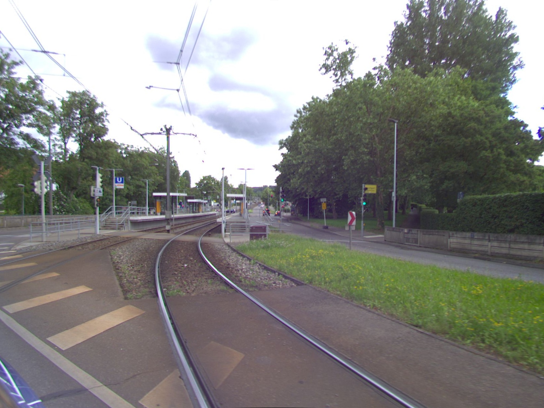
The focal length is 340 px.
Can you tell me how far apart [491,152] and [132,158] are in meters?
59.5

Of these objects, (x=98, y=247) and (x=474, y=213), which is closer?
(x=98, y=247)

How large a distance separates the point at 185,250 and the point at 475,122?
810 inches

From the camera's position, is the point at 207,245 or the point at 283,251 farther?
the point at 207,245

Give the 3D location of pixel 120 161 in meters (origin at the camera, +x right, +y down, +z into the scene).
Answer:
(-28.19, -7.64, 63.46)

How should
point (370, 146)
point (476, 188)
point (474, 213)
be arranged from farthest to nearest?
point (370, 146) → point (476, 188) → point (474, 213)

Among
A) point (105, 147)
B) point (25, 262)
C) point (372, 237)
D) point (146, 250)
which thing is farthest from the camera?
point (105, 147)

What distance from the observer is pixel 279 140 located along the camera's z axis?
55354 mm

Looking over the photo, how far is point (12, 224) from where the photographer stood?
1093 inches

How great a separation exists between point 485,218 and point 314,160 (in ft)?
43.7

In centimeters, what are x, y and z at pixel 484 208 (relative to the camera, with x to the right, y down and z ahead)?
(1143, 22, 1811)

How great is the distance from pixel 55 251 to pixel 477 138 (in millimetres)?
24030

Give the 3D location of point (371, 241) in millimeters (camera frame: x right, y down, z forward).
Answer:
(6249, 2306, 21322)

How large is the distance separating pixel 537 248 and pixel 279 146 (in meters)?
46.3

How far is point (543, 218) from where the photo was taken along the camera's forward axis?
15.5 m

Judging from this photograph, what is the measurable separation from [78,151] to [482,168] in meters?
45.3

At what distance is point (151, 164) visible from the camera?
7202 centimetres

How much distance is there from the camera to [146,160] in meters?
65.6

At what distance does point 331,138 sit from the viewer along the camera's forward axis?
2823 centimetres

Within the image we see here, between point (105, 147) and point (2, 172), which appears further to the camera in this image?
point (105, 147)

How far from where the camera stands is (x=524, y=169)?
2345 cm

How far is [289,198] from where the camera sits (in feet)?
221

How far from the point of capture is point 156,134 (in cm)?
2526
